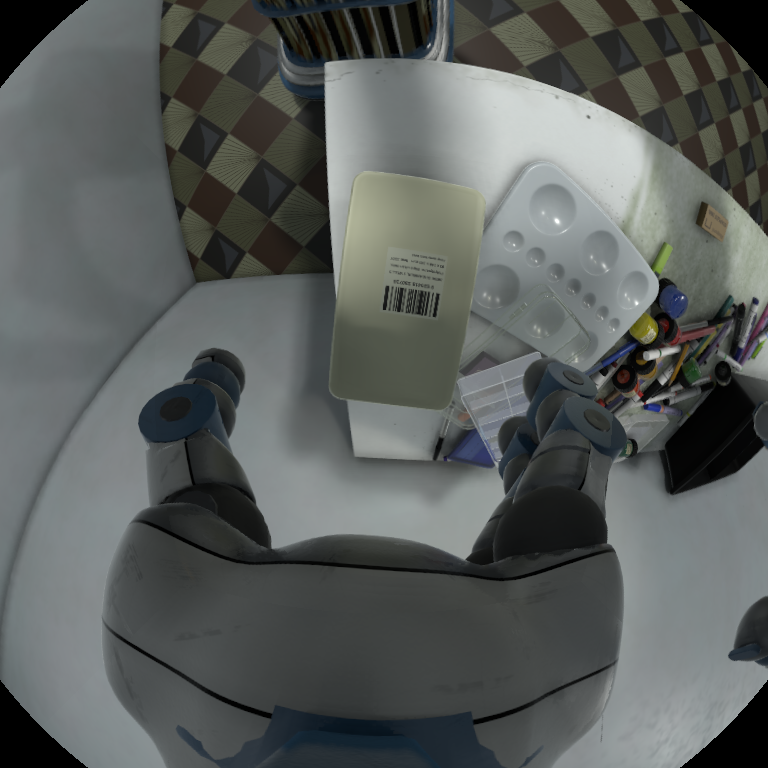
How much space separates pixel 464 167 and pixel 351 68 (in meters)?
0.123

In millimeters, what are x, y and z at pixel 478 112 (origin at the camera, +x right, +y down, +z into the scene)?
(72, -207, 146)

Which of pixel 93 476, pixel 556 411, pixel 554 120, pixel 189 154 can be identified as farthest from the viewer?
pixel 189 154

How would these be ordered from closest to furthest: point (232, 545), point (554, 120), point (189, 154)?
point (232, 545)
point (554, 120)
point (189, 154)

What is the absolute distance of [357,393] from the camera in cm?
19.0

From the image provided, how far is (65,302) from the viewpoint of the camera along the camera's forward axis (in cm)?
42.7

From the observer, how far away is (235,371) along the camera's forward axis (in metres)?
0.102

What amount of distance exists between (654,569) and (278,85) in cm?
154.1

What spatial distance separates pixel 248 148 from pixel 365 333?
1019 millimetres

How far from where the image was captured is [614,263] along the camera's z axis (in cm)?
20.4

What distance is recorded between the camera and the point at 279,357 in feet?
2.235

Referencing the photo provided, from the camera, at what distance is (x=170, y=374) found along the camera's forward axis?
0.637 m

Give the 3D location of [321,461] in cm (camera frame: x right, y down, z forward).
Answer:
(-10.8, 13.4, 48.4)

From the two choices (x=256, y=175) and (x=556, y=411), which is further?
(x=256, y=175)

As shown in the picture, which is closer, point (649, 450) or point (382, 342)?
point (382, 342)

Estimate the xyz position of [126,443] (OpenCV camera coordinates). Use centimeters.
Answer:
(-58.8, 13.6, 47.5)

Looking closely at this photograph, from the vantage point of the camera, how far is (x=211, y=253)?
965mm

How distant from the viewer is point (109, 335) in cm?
62.1

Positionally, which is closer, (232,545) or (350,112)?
(232,545)

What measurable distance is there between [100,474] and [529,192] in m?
0.858

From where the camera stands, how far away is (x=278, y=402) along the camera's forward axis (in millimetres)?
578

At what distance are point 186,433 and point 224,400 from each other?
0.023 meters

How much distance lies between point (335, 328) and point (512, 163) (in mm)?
196
